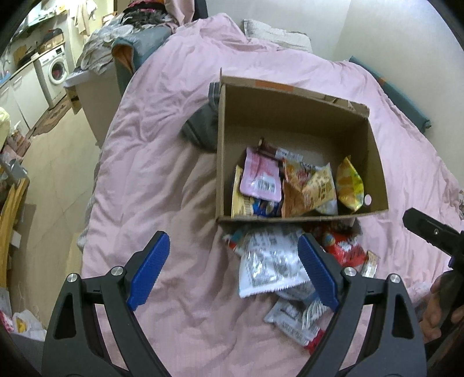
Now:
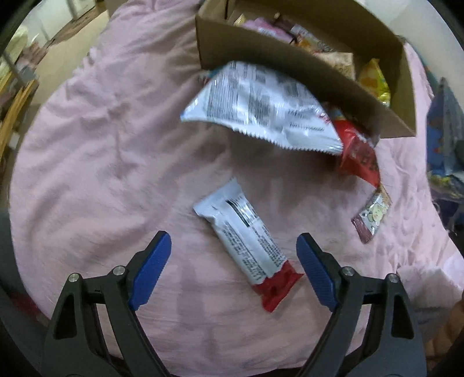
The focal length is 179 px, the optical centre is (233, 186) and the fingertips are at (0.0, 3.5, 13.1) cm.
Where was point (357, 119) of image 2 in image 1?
[341, 226]
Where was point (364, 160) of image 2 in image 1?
[352, 256]
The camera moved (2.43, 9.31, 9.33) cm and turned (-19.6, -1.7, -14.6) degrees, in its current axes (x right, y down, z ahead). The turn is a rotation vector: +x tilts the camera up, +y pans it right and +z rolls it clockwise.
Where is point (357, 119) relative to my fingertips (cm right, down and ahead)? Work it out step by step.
Same point in image 1: (341, 226)
Lens distortion: too large to triangulate
Estimated depth ≈ 16.4 cm
Right of the camera ≈ 14.8 cm
Down from the camera ≈ -7.9 cm
From the fingertips = (right, down, depth) - fingertips = (14.8, -7.9, 16.4) - (0.0, 3.5, 13.1) = (14.8, -11.4, 3.3) cm
Between the fingers? no
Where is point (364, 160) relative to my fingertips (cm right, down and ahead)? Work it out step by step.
Same point in image 1: (352, 256)
Lens distortion: too large to triangulate
Estimated depth ≈ 14.3 cm
Right of the camera ≈ 13.1 cm
Down from the camera ≈ -2.6 cm
From the fingertips = (right, down, depth) - fingertips = (13.1, -2.6, 14.3) - (0.0, 3.5, 13.1) = (13.1, -6.1, 1.2) cm
Between the fingers? no
